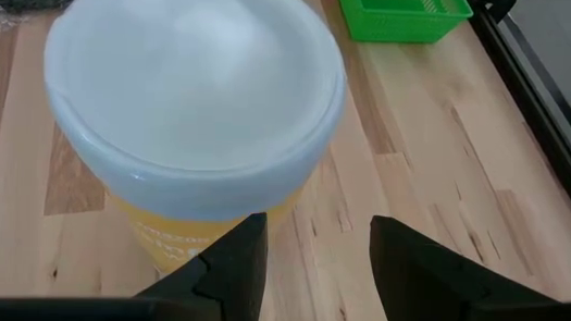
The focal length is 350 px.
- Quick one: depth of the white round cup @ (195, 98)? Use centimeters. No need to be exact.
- 12 cm from the camera.
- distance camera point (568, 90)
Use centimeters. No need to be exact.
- The depth is 189 cm.
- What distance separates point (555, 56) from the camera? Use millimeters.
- That's 2018 mm.
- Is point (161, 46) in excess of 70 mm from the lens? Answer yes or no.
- yes
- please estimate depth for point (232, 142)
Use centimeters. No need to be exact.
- I'd estimate 11 cm.
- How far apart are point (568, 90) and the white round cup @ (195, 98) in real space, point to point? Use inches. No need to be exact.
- About 94 in apart.
